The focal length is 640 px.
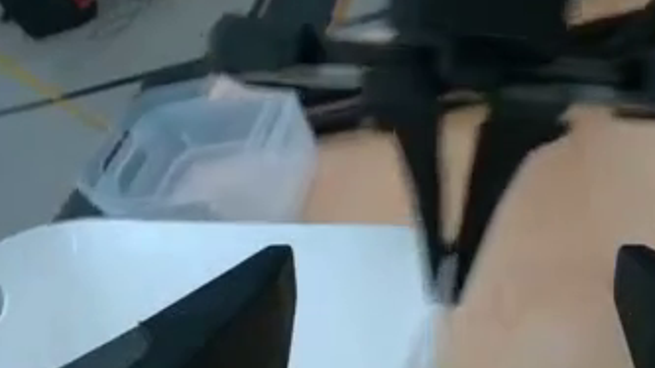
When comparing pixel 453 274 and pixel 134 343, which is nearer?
pixel 134 343

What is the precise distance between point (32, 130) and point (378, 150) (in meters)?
2.79

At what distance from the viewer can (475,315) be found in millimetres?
449

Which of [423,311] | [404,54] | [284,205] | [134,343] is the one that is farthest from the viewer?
[284,205]

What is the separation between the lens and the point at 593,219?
45.6 centimetres

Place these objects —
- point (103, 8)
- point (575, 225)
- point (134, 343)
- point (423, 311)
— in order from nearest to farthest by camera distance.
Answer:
point (134, 343) → point (423, 311) → point (575, 225) → point (103, 8)

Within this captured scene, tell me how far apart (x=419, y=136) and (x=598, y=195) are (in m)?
0.30

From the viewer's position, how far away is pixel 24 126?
308.6cm

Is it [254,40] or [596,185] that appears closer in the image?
[254,40]

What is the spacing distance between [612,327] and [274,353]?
359 millimetres

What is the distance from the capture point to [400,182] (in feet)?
1.90

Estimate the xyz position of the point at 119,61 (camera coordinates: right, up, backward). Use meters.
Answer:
(-1.016, 0.603, -3.258)

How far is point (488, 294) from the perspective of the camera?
1.494 ft

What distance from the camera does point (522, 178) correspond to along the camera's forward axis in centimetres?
51.6

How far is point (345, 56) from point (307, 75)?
1.6 centimetres

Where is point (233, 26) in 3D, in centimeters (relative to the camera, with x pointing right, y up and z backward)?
(-3.2, 5.5, -22.8)

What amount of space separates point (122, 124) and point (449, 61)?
0.54 m

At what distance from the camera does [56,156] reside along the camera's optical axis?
9.052ft

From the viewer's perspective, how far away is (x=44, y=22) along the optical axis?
157.17 inches

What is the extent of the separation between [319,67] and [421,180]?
5.8 cm

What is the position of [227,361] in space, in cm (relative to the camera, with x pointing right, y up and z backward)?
(-1.2, -2.2, -8.0)

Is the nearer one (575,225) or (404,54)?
(404,54)

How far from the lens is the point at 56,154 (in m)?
2.77
